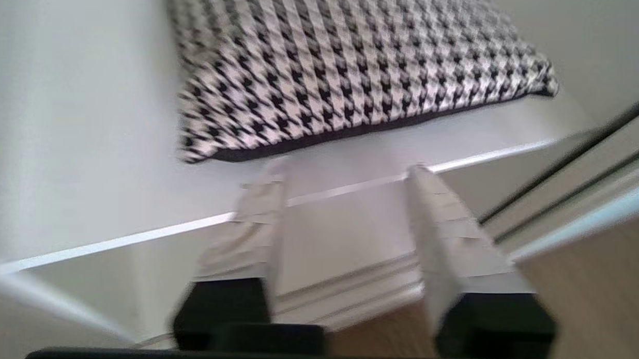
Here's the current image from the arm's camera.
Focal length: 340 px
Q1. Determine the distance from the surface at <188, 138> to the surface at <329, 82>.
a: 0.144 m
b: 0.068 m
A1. a

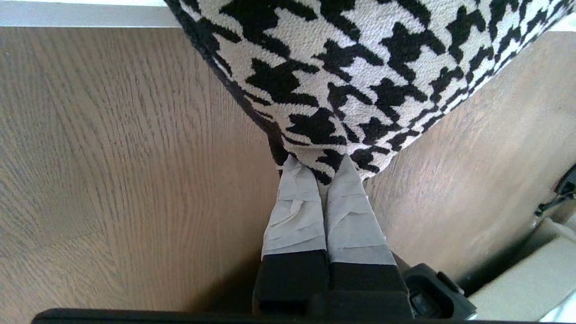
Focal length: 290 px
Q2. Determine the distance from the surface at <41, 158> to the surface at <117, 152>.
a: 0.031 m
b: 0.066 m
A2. b

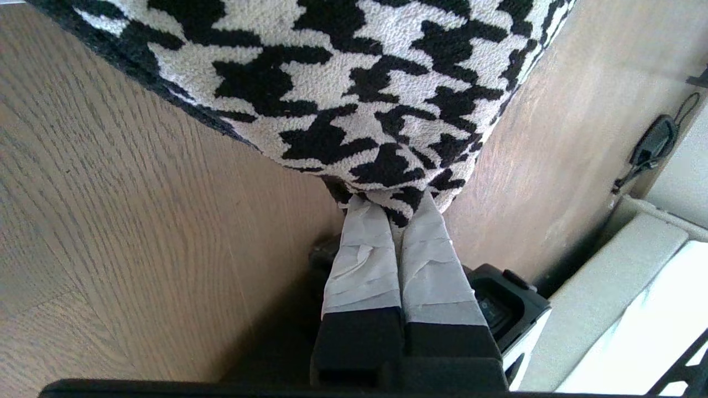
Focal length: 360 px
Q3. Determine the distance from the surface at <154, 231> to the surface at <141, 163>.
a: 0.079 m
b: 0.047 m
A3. a

